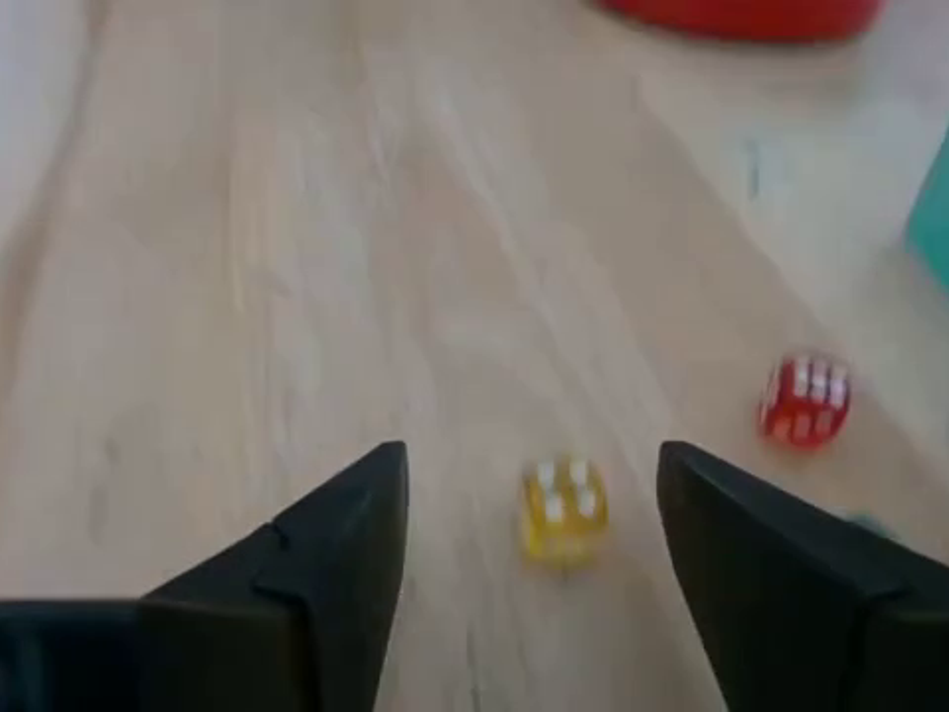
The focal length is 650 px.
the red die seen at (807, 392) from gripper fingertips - 2.4 inches
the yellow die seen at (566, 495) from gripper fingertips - 0.3 inches
